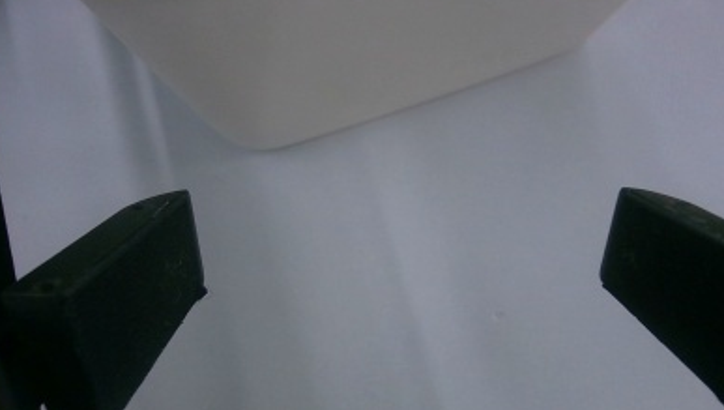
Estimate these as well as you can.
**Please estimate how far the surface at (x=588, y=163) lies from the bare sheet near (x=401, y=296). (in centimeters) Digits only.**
14.0

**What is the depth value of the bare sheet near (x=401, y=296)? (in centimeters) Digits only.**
22.9

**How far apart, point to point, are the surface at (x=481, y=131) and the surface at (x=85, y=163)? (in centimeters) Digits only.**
23.9

